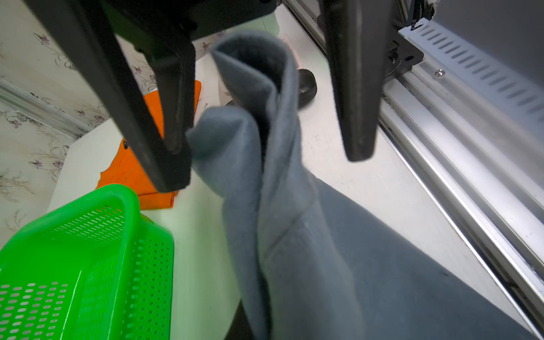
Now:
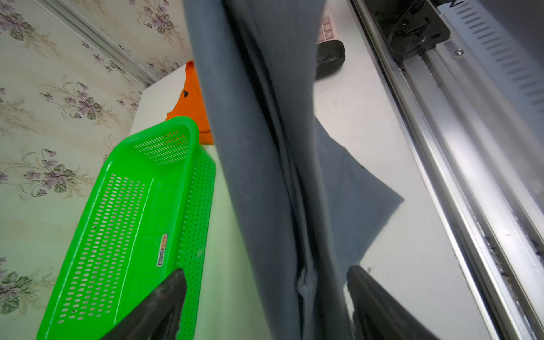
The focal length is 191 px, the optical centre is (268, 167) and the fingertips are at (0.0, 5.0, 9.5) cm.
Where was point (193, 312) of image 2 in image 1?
out of view
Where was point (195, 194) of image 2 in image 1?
[142, 293]
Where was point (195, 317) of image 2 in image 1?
out of view
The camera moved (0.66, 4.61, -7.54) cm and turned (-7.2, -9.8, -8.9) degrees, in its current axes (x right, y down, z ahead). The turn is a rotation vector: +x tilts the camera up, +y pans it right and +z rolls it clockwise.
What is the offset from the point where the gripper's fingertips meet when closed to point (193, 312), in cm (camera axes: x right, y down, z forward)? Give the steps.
Same point in image 1: out of view, so can't triangulate
Depth ≈ 27.6 cm
Right of the camera ≈ -10.9 cm
Down from the camera ≈ 19.7 cm
Offset = (right, down, depth) − fingertips = (-10.9, 19.7, 27.6) − (0.0, 5.0, 9.5) = (-10.9, 14.7, 18.1) cm
Would the fingertips close on that exact spot? no
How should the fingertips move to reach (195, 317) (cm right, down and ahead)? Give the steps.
Same point in image 1: out of view, so can't triangulate
Depth ≈ 27.9 cm
Right of the camera ≈ -10.7 cm
Down from the camera ≈ 20.5 cm
Offset = (right, down, depth) − fingertips = (-10.7, 20.5, 27.9) − (0.0, 5.0, 9.5) = (-10.7, 15.5, 18.4) cm
Would the fingertips close on that exact spot? no
